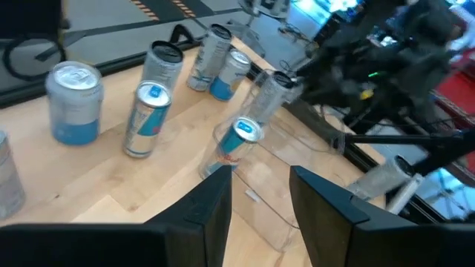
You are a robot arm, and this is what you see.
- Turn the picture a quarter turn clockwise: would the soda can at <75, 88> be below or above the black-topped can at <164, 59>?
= above
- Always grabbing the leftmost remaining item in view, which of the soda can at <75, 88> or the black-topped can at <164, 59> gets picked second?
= the black-topped can
